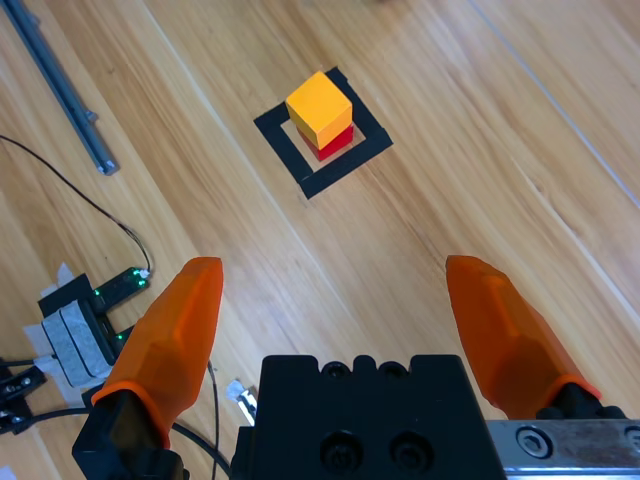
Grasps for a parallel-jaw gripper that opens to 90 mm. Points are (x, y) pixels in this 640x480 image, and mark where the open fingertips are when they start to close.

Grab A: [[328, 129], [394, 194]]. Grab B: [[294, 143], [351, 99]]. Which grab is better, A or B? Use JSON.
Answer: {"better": "B", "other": "finger_hits_object"}

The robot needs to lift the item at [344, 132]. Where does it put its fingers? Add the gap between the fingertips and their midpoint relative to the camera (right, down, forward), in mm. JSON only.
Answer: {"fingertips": [[277, 101], [365, 135]], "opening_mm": 84, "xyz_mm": [1, -114, 345]}

